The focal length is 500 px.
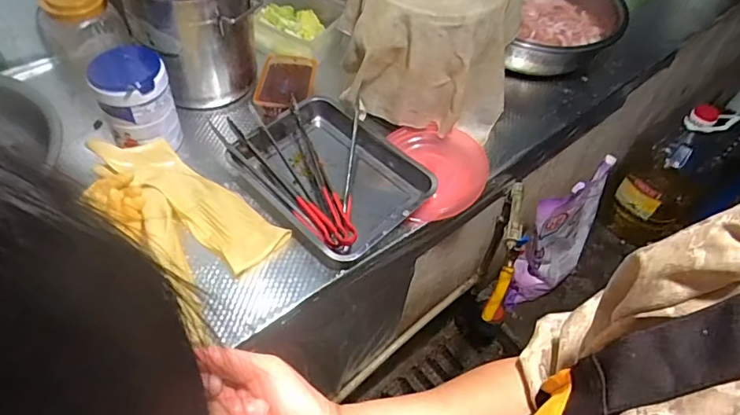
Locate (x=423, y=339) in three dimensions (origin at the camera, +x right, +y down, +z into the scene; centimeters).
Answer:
(15.8, 39.1, 149.4)

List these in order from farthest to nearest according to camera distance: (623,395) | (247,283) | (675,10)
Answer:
(675,10)
(247,283)
(623,395)

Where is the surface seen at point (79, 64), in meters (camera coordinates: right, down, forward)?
(-0.590, -0.290, 1.022)

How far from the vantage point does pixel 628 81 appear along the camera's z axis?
1.108 m

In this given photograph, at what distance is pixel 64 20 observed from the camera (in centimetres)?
95.6

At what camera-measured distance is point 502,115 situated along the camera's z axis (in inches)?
41.46

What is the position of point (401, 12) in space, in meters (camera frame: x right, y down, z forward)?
(0.052, -0.326, 0.843)

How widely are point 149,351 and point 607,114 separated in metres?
1.076

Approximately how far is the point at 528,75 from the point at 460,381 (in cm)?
89.2

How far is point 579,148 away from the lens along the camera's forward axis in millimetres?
1224

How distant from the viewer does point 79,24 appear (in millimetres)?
969

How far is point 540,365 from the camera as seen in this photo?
380 mm

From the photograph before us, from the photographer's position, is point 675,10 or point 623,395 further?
point 675,10

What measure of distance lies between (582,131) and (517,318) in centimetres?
60.8

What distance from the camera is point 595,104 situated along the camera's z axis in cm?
110.5

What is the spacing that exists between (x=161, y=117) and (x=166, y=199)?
0.164m

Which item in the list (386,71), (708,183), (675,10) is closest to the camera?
(386,71)

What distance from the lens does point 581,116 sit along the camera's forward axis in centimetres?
107.7

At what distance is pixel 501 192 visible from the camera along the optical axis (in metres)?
1.077

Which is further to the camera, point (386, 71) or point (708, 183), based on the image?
point (708, 183)

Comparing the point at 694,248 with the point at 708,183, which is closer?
the point at 694,248

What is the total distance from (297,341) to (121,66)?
0.576m

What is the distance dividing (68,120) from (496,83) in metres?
0.885
